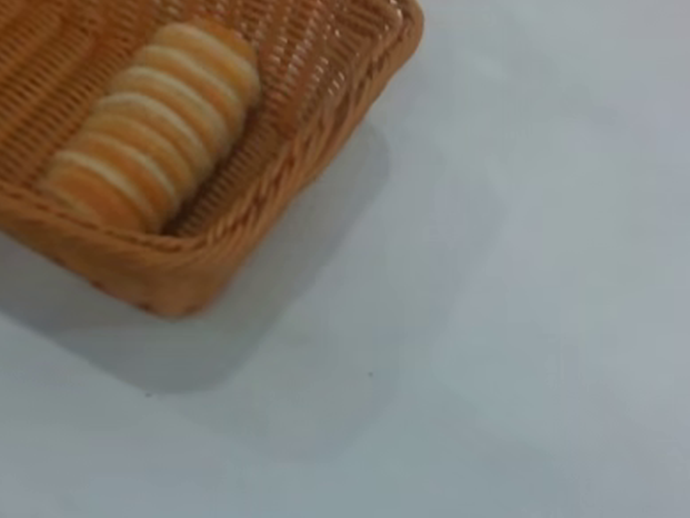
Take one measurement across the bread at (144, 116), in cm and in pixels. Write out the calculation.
Real size ≈ 6.3 cm
Opposite edges: (108, 85), (210, 173)
Size in the image = sqrt((210 - 108)^2 + (173 - 85)^2) = 135 px
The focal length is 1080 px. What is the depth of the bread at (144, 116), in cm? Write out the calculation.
Distance from the camera = focal length * real size / size in the image = 1080 * 6.3 / 135 = 50.4 cm
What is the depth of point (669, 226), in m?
0.542
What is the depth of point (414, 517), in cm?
45.6
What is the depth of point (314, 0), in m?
0.514
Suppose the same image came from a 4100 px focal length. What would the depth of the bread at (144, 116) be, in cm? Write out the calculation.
Distance from the camera = focal length * real size / size in the image = 4100 * 6.3 / 135 = 191.3 cm
